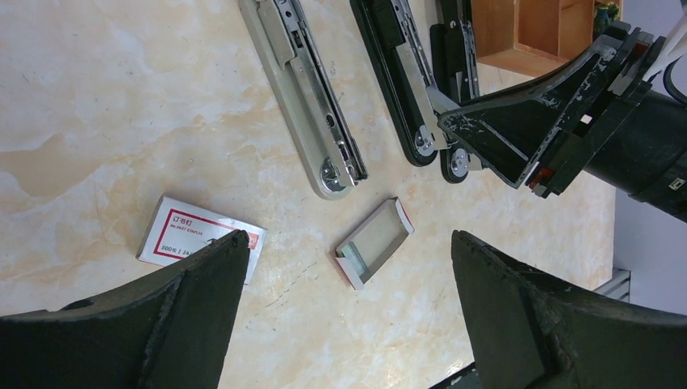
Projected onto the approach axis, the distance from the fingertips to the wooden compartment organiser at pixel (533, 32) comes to 12.4 inches.
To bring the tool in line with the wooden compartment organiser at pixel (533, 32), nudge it right.
